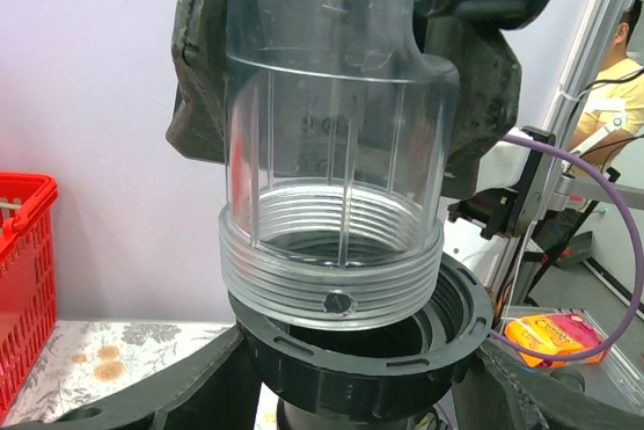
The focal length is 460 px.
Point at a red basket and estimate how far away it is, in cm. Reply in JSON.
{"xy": [27, 261], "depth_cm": 57.5}
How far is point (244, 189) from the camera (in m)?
0.092
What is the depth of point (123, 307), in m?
0.788
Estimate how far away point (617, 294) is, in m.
2.564
